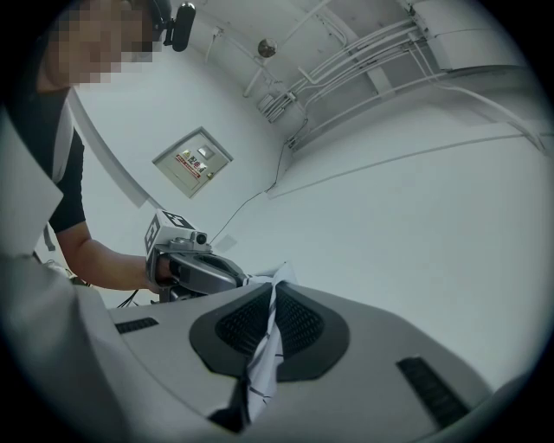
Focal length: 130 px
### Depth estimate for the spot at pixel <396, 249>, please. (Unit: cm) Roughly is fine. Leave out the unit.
25

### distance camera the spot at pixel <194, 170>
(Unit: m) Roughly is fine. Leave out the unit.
0.99

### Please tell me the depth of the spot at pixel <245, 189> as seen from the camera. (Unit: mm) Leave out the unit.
1217

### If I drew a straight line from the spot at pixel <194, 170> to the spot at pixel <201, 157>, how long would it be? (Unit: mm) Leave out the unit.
146

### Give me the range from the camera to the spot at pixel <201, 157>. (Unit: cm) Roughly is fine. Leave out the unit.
103

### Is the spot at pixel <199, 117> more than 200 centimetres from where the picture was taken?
no

